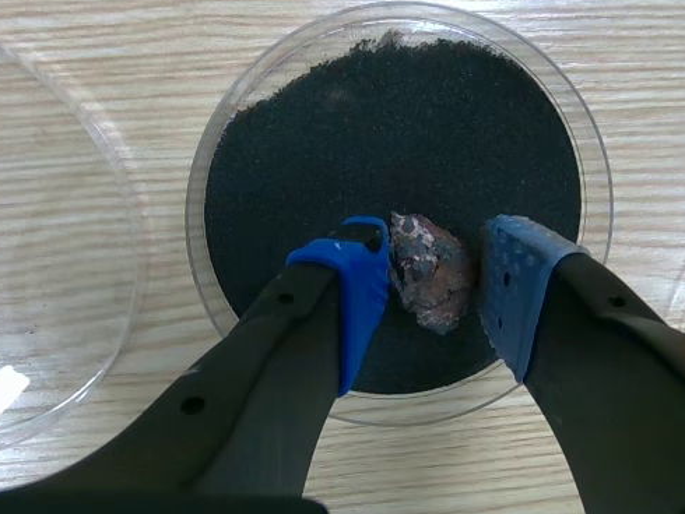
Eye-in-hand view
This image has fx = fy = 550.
(1) Point to the small brownish-grey mineral.
Solution: (x=429, y=268)
(2) Need depth of the black iron filings @ (x=397, y=125) from the camera.
Solution: Roughly 4.7 inches
